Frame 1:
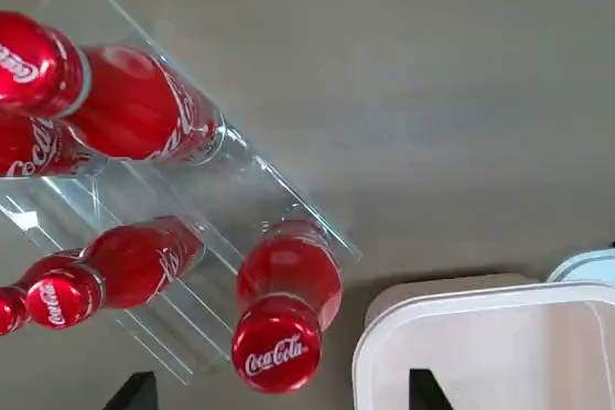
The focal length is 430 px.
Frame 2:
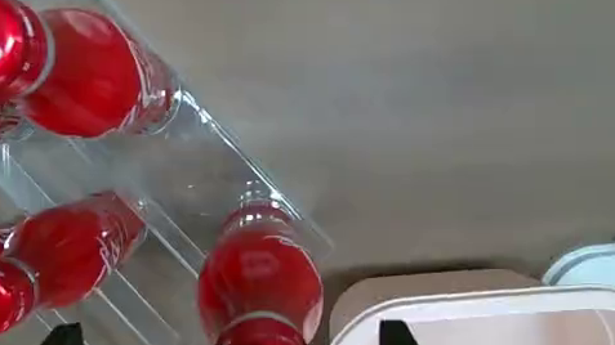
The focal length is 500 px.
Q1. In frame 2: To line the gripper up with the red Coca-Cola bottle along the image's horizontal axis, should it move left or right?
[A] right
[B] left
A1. [B] left

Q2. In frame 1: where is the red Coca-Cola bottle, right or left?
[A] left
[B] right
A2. [A] left

